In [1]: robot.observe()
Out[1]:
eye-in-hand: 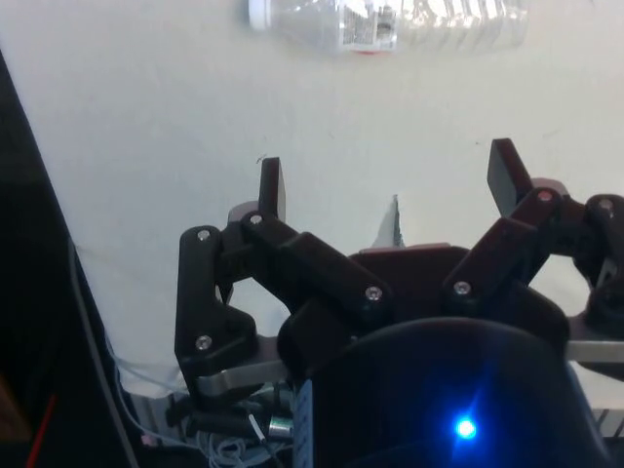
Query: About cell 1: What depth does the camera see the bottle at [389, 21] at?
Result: About 47.2cm from the camera.
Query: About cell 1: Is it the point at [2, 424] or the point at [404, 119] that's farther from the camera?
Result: Probably the point at [2, 424].
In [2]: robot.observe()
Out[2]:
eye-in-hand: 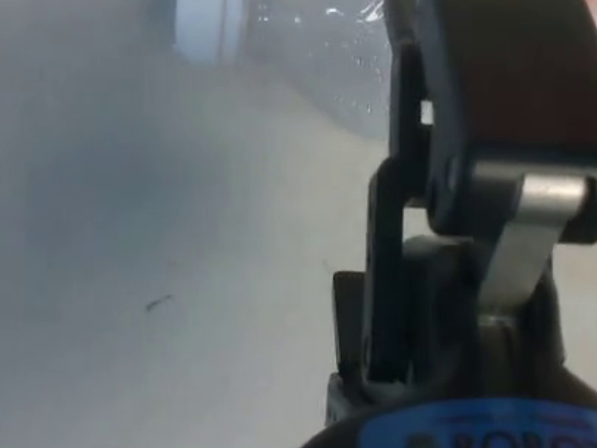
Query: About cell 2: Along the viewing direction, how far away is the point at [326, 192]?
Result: 36.3cm, roughly.
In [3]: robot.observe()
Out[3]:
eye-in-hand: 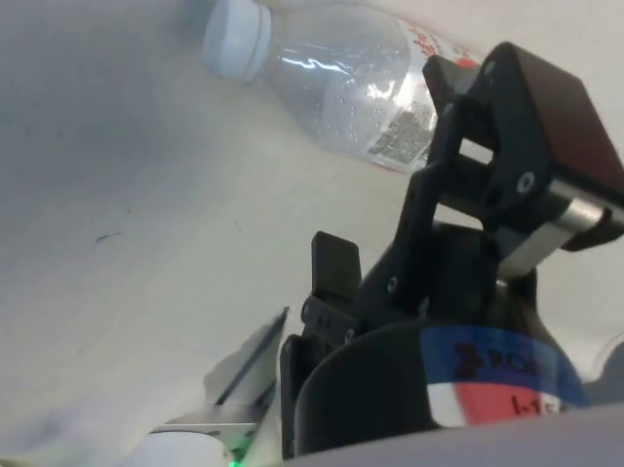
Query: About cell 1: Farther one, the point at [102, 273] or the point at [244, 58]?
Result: The point at [102, 273] is further away.
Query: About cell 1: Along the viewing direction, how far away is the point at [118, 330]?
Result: The point at [118, 330] sits about 79.7cm away.
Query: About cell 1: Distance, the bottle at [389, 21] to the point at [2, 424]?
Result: Close to 94.1cm.
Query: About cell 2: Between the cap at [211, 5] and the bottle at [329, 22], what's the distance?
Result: The distance is about 3.4cm.
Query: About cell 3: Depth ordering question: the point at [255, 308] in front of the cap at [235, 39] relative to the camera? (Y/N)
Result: N.
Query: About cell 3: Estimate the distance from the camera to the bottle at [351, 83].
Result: It's about 24.9cm away.
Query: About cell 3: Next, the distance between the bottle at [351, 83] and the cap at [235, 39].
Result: Looks like 5.0cm.
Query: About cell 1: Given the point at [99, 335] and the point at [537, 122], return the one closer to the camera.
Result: Pretty sure it's the point at [537, 122].
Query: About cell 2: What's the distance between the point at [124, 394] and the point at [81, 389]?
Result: Roughly 2.1cm.
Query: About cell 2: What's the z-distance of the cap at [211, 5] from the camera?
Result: That's 25.7cm.
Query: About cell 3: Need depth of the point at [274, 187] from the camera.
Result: The point at [274, 187] sits about 36.1cm away.
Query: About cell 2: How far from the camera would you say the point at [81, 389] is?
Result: It's roughly 44.0cm from the lens.
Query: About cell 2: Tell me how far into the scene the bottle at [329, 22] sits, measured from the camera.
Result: Approximately 25.6cm.
